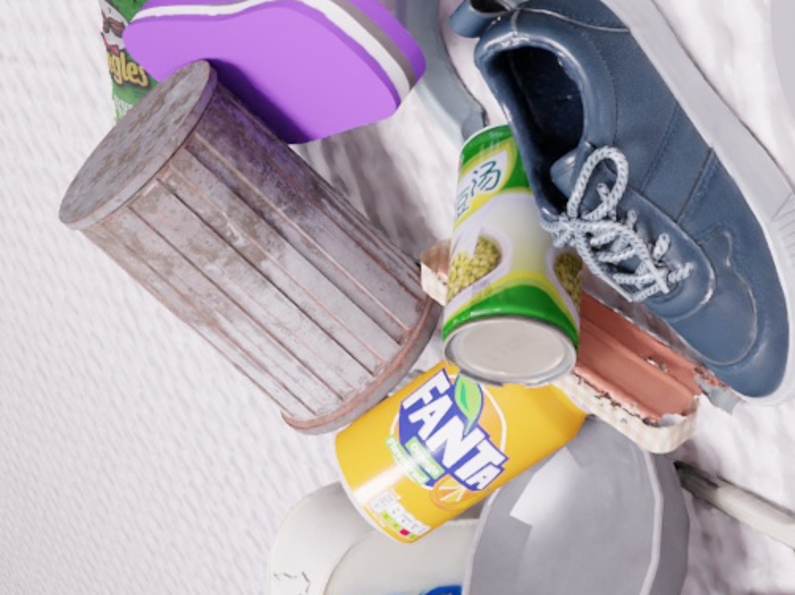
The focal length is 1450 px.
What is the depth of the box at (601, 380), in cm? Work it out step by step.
Endpoints: (433, 243), (694, 431)
Actual span ≈ 17.0 cm
Apparent span = √((694 − 433)² + (431 − 243)²) = 322 px
Depth = focal length × actual span / apparent span = 1450 × 17.0 / 322 = 76.6 cm
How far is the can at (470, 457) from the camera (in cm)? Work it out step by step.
Endpoints: (363, 518), (558, 387)
Actual span ≈ 13.5 cm
Apparent span = √((558 − 363)² + (518 − 387)²) = 235 px
Depth = focal length × actual span / apparent span = 1450 × 13.5 / 235 = 83.3 cm
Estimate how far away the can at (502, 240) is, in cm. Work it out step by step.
Endpoints: (507, 124), (483, 382)
Actual span ≈ 12.9 cm
Apparent span = √((507 − 483)² + (382 − 124)²) = 259 px
Depth = focal length × actual span / apparent span = 1450 × 12.9 / 259 = 72.2 cm
